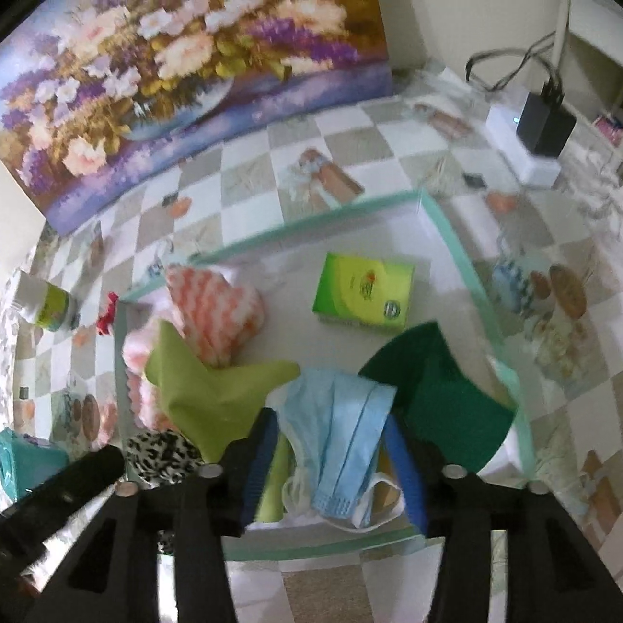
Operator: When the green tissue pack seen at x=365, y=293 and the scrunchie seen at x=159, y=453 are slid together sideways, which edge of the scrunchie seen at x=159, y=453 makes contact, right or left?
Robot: right
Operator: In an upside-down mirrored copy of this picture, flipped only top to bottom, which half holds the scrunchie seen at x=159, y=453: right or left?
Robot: left
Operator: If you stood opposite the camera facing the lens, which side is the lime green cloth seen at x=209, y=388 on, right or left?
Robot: right
